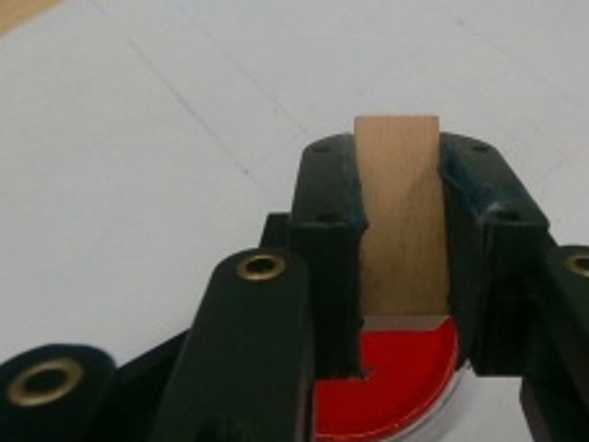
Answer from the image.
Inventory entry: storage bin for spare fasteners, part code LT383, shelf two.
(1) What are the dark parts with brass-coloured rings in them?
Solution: Parts of my gripper
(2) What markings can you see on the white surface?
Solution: The white surface has a few faint, thin lines running across it.
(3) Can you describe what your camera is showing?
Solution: My dark gripper is holding a light wooden block, with a round red object below it and a white surface behind.
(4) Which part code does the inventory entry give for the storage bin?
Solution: The part code given is LT383.
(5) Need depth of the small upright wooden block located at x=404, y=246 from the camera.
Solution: 101 millimeters
